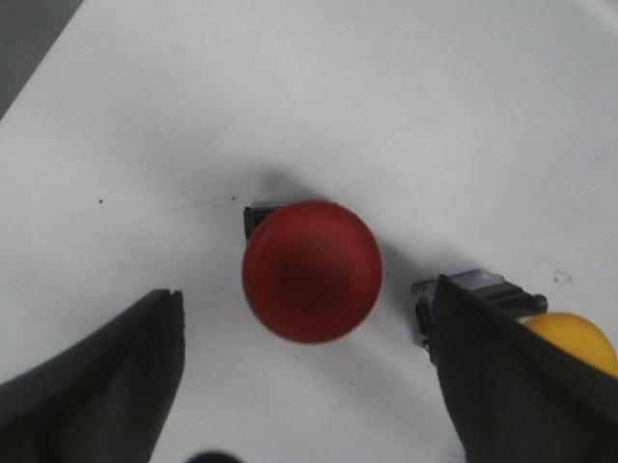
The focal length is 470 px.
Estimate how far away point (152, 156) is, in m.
0.193
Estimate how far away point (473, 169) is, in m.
0.211
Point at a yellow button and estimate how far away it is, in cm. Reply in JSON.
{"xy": [579, 342], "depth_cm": 13.8}
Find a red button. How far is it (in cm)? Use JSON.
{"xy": [310, 269], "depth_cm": 12.7}
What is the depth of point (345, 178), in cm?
20.3
